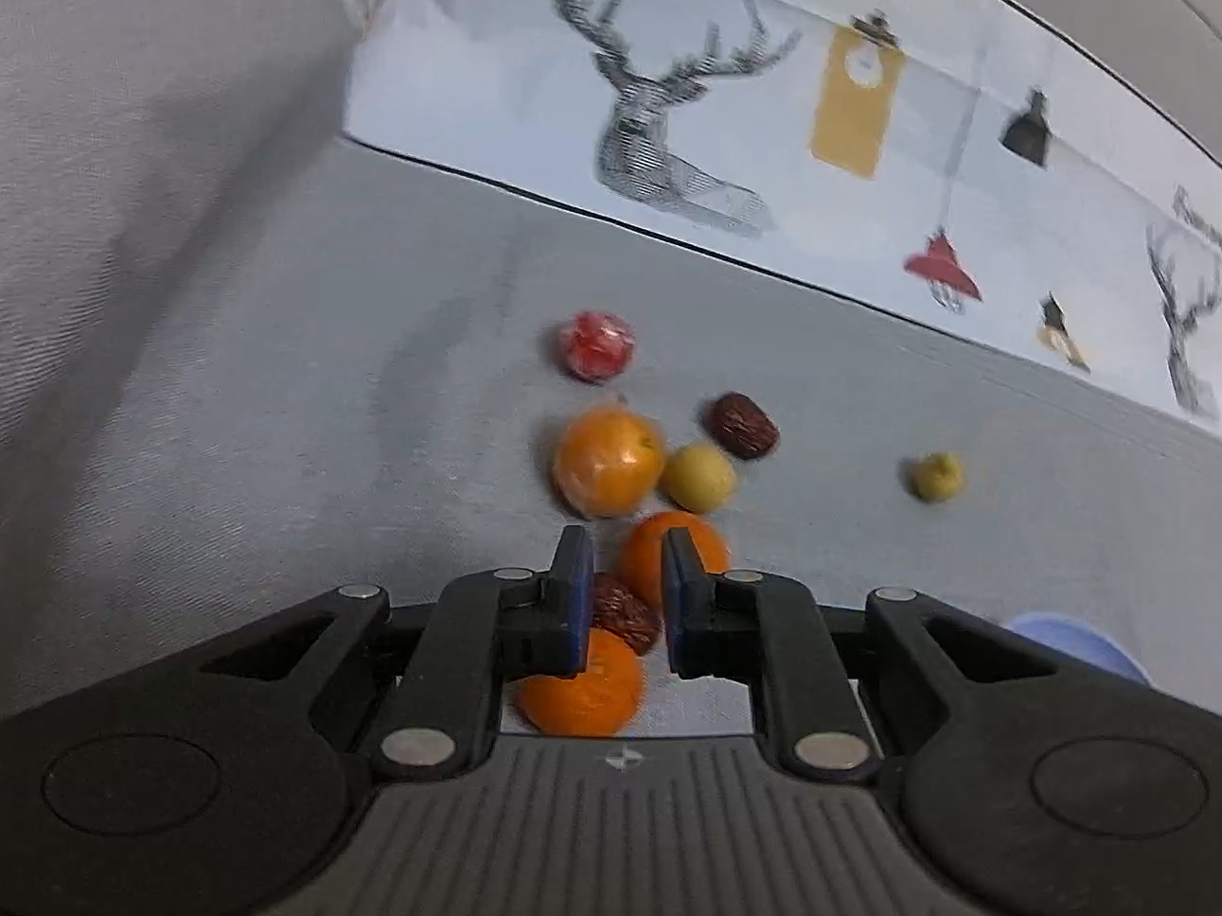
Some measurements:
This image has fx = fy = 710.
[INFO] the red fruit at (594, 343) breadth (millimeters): 31
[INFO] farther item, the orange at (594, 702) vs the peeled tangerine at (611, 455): peeled tangerine
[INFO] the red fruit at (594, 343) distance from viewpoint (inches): 11
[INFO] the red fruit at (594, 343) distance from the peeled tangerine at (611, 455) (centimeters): 6
